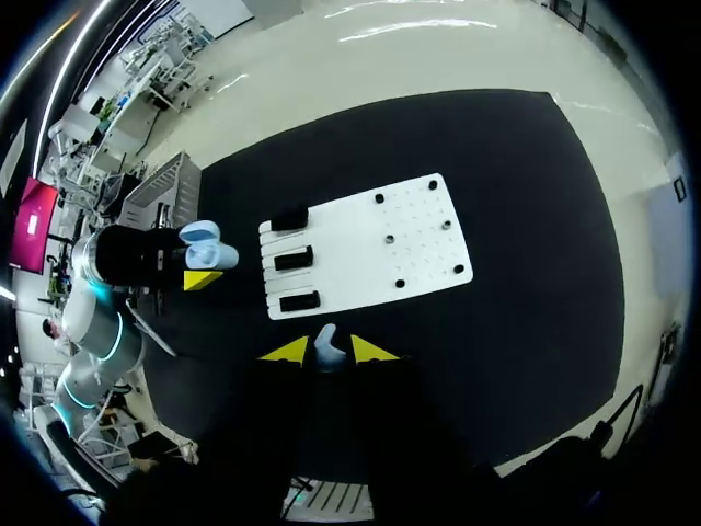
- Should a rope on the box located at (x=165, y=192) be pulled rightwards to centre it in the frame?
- Yes.
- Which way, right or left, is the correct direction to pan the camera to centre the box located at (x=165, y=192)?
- Left.
